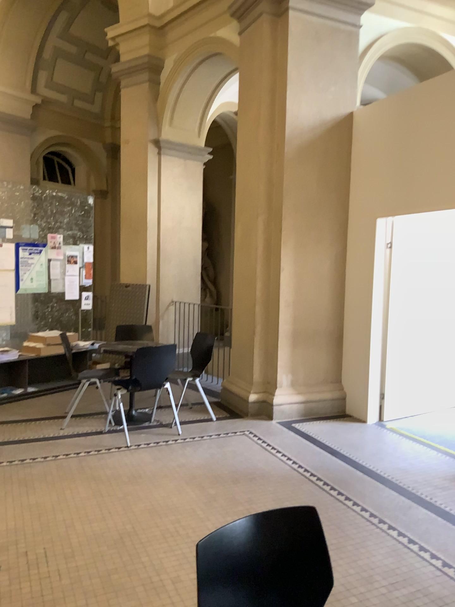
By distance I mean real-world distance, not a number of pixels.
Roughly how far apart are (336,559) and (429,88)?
12.1ft

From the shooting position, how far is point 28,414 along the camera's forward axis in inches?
186

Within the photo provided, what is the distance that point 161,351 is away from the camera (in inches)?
166

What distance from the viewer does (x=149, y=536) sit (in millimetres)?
2748

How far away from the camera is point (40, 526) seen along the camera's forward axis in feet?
9.24

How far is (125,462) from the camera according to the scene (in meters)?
3.75

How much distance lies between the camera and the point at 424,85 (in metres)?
4.28

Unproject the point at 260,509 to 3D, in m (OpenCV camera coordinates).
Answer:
(0.20, 1.29, 3.13)

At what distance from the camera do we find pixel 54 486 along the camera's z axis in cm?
333

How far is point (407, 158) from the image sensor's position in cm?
445

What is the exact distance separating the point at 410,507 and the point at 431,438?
128 cm

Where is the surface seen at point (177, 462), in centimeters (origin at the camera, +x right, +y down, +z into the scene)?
(-38, 121, 379)

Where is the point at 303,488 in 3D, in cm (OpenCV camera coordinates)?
(51, 126, 341)

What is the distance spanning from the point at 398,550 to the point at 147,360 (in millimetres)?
2360

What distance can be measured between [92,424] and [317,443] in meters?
2.01

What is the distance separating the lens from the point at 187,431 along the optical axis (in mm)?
4496
